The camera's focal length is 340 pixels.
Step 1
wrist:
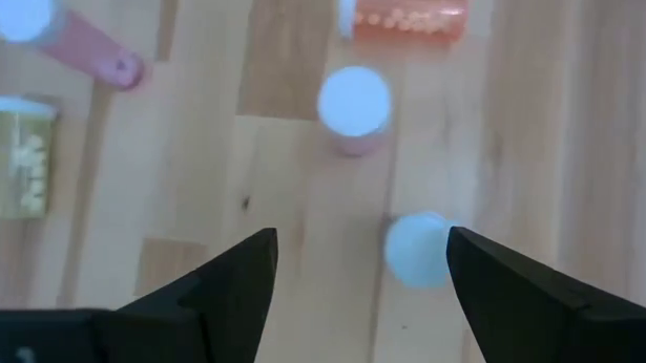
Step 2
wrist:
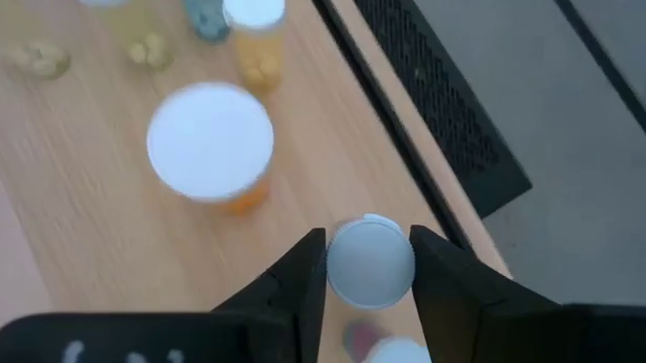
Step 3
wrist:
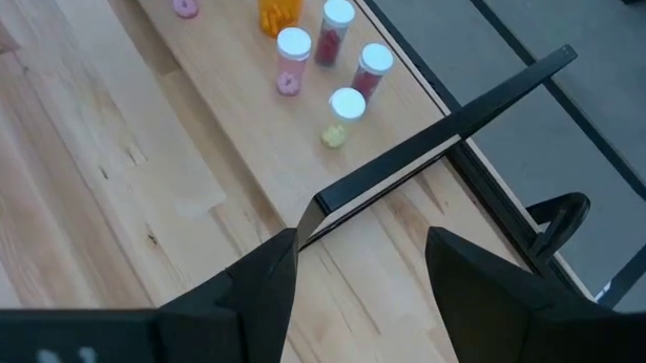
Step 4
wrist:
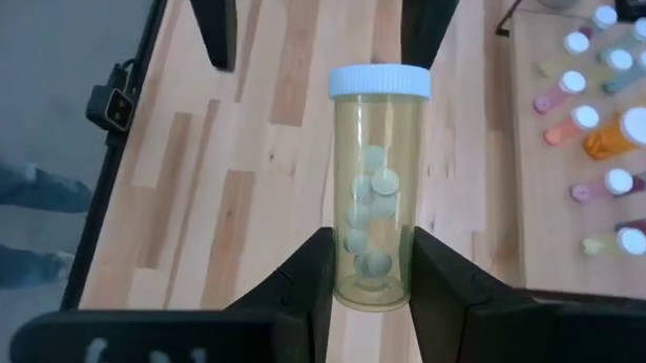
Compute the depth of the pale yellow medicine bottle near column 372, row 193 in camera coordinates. I'd say 3.4 in.
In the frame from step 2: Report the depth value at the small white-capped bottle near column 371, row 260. It's 3.9 in away.
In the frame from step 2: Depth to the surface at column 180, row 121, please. I'd say 4.9 in.
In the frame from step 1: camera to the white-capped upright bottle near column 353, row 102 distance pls It's 4.8 in away.
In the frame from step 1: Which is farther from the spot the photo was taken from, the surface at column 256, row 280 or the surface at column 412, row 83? That would be the surface at column 412, row 83.
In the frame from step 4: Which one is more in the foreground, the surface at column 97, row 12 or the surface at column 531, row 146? The surface at column 531, row 146, by the look of it.
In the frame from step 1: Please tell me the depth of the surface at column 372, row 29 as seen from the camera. 7.3 in, roughly.
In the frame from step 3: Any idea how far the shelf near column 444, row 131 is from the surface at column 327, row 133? Roughly 5.8 in in a straight line.
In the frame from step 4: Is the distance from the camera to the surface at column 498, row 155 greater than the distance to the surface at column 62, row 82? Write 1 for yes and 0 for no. 0
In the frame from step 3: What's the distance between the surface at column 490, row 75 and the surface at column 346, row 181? The distance is about 66.2 in.
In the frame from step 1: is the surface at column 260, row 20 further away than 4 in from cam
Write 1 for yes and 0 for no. 1
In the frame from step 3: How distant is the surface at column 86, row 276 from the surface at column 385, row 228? Roughly 10.5 in in a straight line.
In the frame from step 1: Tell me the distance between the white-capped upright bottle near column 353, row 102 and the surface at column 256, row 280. My estimate is 2.8 in.
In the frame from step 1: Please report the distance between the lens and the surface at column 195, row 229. Estimated at 7.4 in.
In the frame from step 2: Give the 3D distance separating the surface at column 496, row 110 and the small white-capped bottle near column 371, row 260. The distance is about 52.0 in.
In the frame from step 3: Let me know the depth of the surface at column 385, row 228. The surface at column 385, row 228 sits about 13.5 in away.
